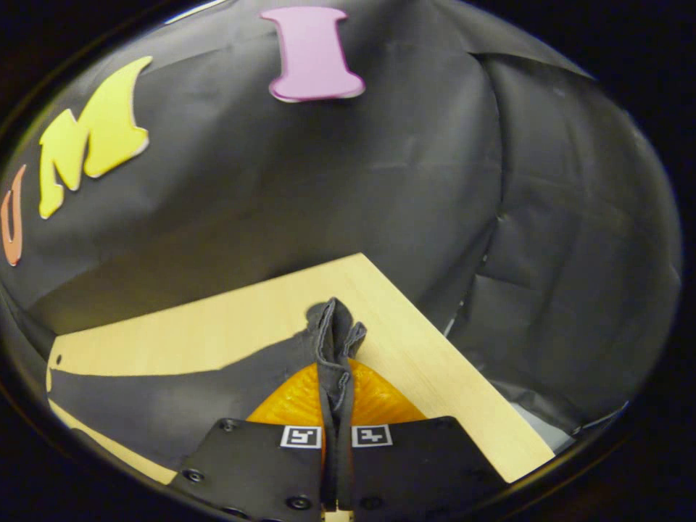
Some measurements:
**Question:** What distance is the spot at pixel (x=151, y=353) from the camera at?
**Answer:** 28.5 cm

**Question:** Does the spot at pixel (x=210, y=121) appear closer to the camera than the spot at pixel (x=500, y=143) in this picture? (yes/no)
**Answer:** yes

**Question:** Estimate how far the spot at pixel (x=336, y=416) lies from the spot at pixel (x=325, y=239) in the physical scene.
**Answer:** 41.6 cm

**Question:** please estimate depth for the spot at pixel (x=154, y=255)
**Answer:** 31.9 cm

